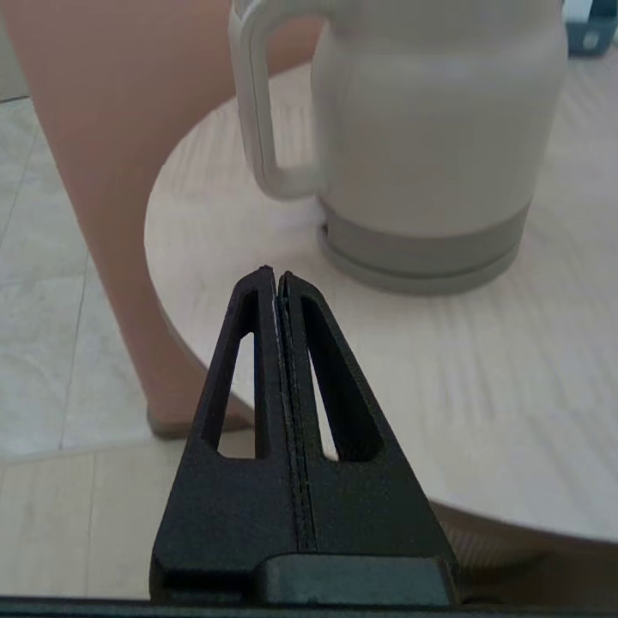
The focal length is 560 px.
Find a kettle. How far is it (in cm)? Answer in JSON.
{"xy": [437, 74], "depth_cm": 28.5}
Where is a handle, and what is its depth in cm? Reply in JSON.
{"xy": [281, 183], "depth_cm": 35.8}
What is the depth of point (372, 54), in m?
0.293
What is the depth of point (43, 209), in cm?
192.9
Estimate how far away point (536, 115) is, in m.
0.299
